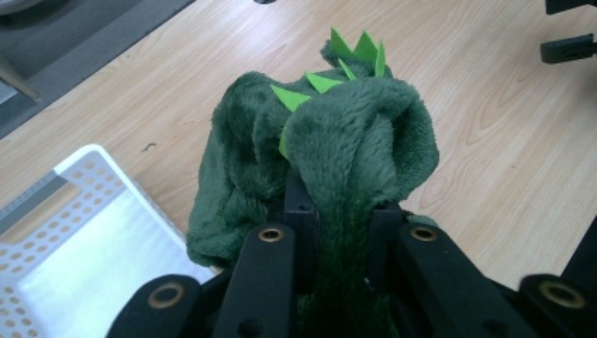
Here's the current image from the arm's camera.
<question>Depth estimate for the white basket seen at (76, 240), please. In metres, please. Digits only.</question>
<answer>0.336</answer>
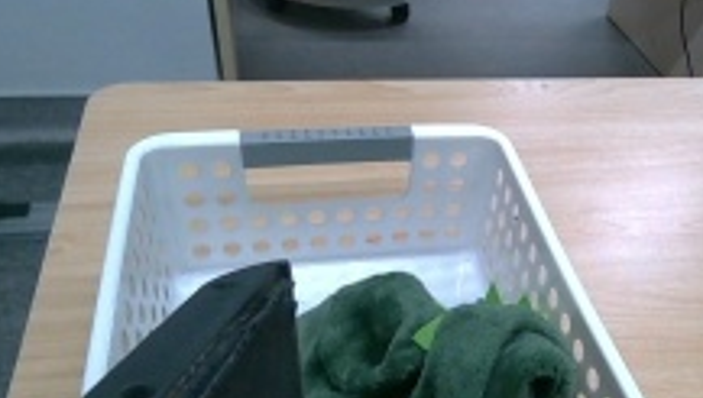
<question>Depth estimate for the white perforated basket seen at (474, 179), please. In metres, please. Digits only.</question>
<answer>0.353</answer>
